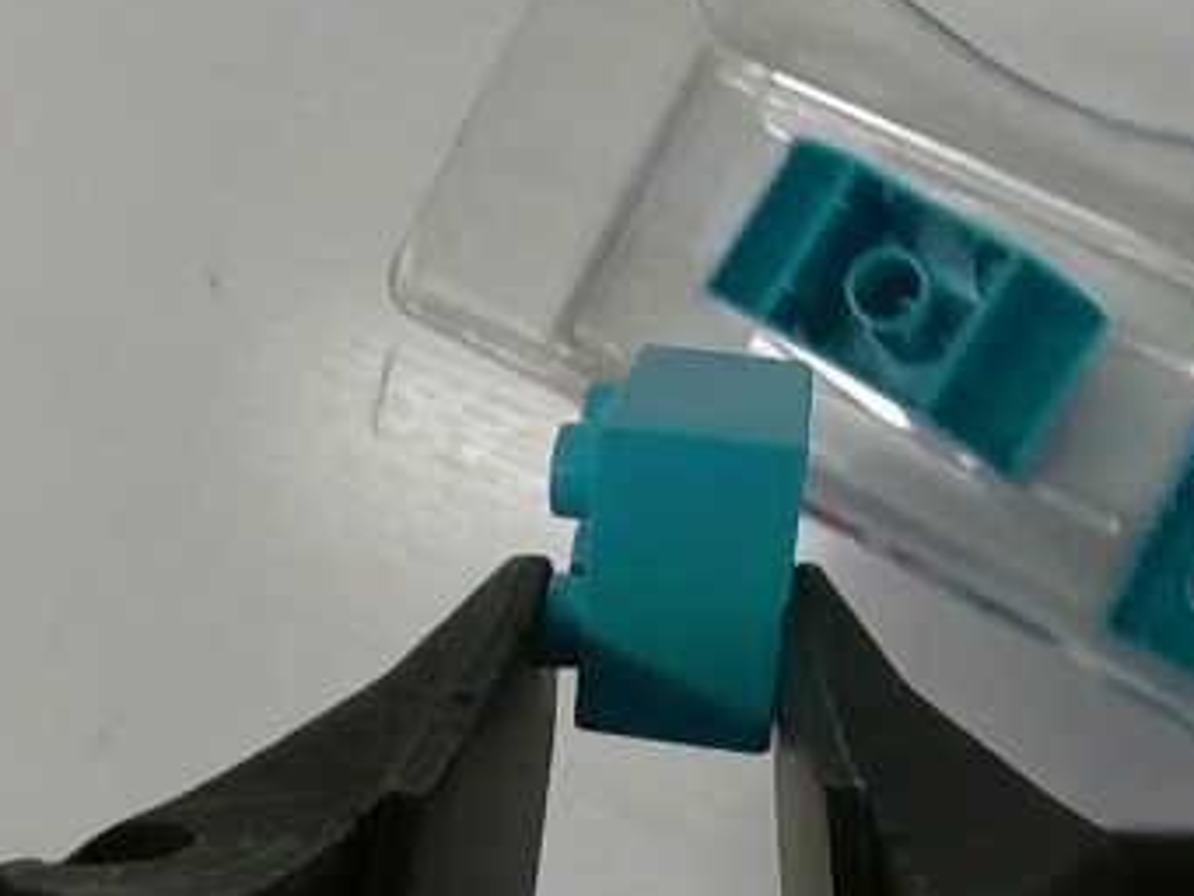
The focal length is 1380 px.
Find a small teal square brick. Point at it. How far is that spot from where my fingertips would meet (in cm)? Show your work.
Where the fingertips would meet: pixel (663, 593), depth ≈ 14.9 cm
Small teal square brick: pixel (845, 260), depth ≈ 22.4 cm
Forward = object depth - fingertip depth = 22.4 - 14.9 = 7.5 cm
Right of the fingertips ≈ 2.7 cm
Down from the fingertips ≈ -4.5 cm
Straight-line distance = √(forward² + right² + down²) = √(7.5² + 2.7² + (-4.5)²) = 9.2 cm
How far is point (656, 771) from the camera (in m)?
0.260
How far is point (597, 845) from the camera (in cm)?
26.0
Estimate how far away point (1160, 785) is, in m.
0.242
